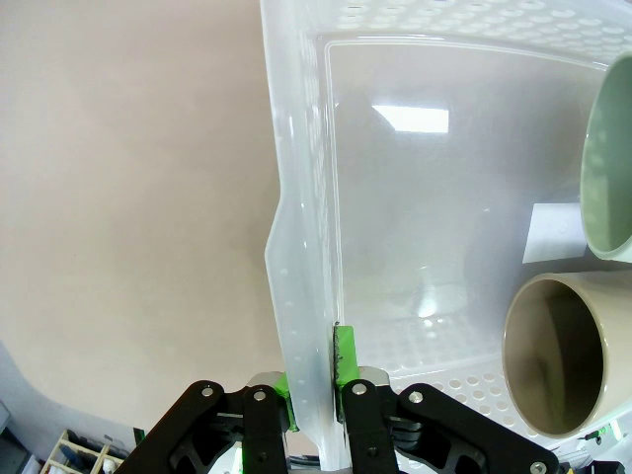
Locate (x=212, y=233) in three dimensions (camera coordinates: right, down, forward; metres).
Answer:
(-0.060, -0.005, 0.202)

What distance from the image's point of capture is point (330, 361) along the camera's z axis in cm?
11.9

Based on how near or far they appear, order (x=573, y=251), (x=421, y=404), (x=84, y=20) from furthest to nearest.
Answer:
(x=573, y=251), (x=84, y=20), (x=421, y=404)

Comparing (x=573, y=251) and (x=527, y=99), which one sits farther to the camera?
(x=573, y=251)

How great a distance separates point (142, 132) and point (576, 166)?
0.248 m

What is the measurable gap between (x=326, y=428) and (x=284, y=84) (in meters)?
0.111

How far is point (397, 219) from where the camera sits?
7.38 inches

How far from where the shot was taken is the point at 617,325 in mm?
115

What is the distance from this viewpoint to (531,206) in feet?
0.586

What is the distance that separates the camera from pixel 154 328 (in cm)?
24.4

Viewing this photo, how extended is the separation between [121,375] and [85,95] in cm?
24.1

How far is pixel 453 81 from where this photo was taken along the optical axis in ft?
0.499

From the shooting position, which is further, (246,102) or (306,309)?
(246,102)

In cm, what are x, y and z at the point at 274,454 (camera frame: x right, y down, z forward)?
(-1.1, 5.4, 7.9)

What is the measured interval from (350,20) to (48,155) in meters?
0.200

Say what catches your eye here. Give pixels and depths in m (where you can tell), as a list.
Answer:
- thin wall (297, 248): 0.093 m
- mint cup (607, 178)

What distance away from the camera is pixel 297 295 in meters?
0.096

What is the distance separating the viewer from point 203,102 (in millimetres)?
166
